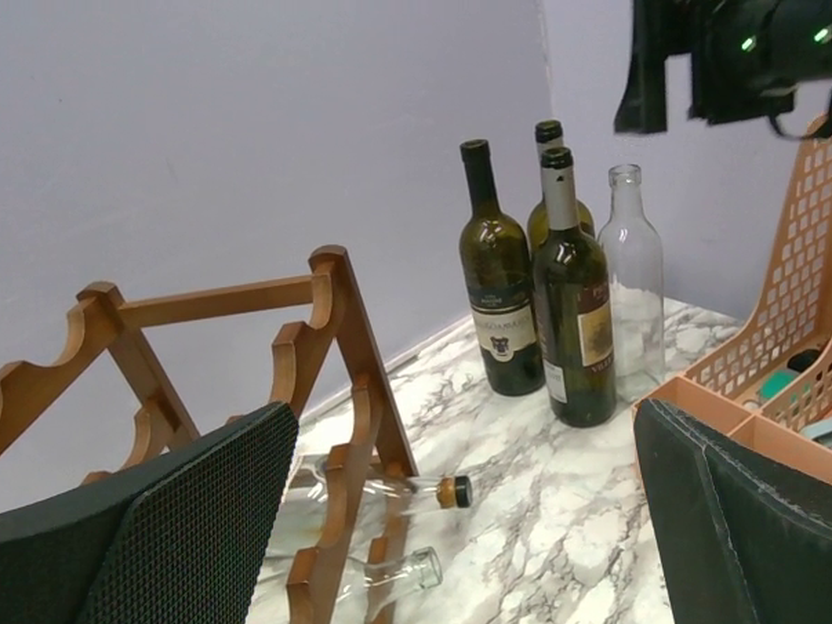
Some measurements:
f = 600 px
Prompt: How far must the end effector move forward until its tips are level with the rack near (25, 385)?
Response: roughly 16 cm

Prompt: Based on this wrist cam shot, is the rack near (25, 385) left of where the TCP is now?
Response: yep

